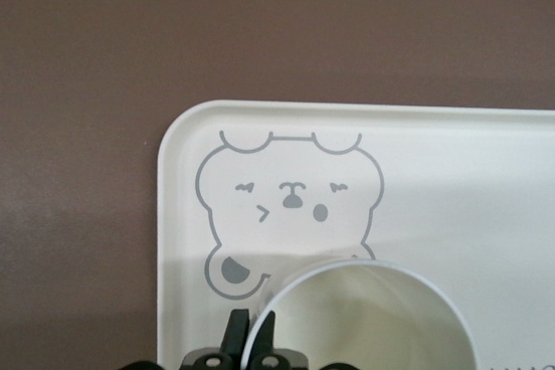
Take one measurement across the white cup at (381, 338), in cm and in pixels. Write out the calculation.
Real size ≈ 8.3 cm
Edges: (256, 318), (475, 354)
Size in the image = √((475 − 256)² + (354 − 318)²) = 222 px
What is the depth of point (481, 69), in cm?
23.0
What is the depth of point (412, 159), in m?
0.221
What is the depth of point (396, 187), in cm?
22.0
